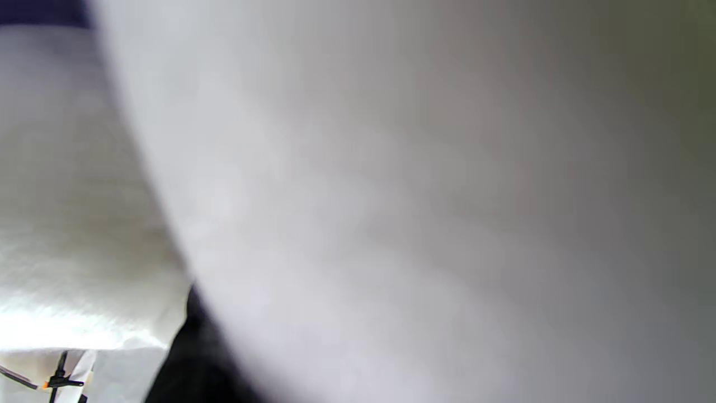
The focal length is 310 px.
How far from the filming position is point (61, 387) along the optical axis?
100.7cm

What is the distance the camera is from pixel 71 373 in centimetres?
104.0

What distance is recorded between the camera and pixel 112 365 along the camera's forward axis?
63.4 cm

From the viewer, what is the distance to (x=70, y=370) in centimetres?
104.3
